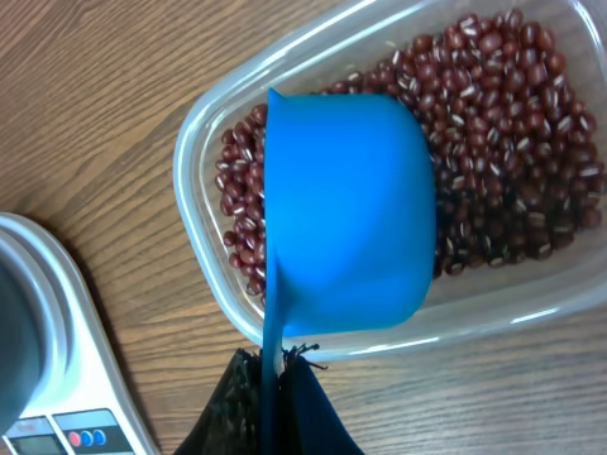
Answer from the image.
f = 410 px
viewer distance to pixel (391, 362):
23 centimetres
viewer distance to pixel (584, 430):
20 centimetres
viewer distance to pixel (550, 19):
13 centimetres
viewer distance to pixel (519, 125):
15 centimetres
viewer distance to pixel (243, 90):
15 centimetres
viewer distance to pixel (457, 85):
15 centimetres
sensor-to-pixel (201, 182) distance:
17 centimetres
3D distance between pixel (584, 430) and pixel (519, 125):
15 centimetres
